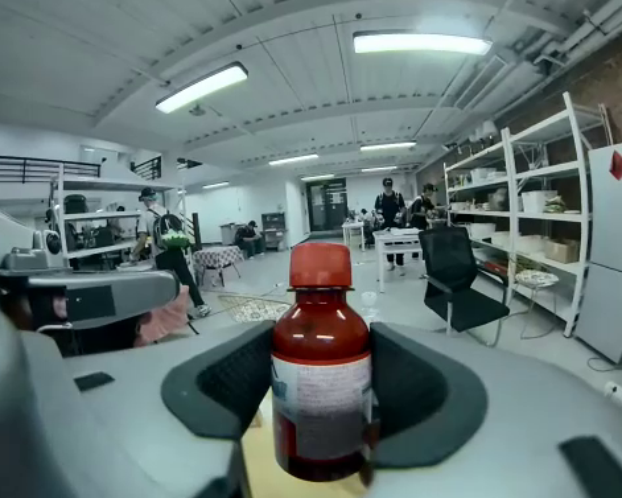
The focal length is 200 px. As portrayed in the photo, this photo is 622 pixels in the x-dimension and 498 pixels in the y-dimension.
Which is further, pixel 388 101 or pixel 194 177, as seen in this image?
pixel 194 177

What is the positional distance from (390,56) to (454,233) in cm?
204.8

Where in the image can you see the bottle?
[322,383]

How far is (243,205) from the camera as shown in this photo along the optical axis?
16.148 feet

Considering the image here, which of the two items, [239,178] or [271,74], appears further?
[239,178]

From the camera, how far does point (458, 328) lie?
3.356ft

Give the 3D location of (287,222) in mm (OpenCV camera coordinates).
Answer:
(-588, -647, 4856)

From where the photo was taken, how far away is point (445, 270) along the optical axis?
1.379 meters

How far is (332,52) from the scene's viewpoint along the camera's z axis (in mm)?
1522

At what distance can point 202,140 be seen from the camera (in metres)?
3.349

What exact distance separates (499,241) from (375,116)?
2.891 metres

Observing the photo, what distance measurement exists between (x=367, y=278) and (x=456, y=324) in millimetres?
2251

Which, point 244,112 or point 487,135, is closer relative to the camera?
point 487,135

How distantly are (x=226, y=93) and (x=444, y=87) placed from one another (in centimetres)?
309.2

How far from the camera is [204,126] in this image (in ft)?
9.528

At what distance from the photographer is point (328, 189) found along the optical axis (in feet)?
16.033

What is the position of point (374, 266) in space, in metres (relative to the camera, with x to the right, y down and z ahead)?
(1.269, 0.358, 3.893)

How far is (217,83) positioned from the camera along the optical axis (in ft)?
4.739
